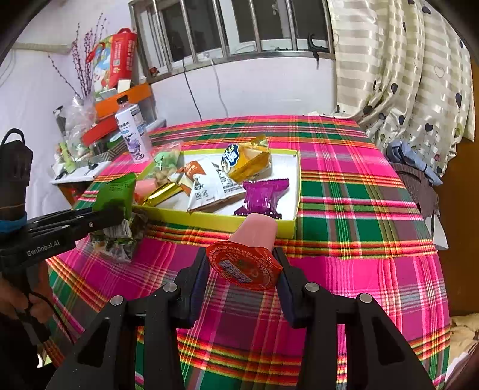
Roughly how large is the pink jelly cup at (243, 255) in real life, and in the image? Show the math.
Physical span ≈ 4.1 cm
Edge pixels: (240, 225), (247, 288)
Apparent span = √((247 − 240)² + (288 − 225)²) = 63 px
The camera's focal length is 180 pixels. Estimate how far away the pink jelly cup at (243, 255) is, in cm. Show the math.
Distance = focal length × physical span ÷ apparent span = 180 × 4.1 ÷ 63 = 11.7 cm
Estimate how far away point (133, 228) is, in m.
0.226
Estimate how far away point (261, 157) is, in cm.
22.7
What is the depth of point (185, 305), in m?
0.069
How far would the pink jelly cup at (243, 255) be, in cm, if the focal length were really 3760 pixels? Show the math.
Distance = focal length × physical span ÷ apparent span = 3760 × 4.1 ÷ 63 = 244.7 cm
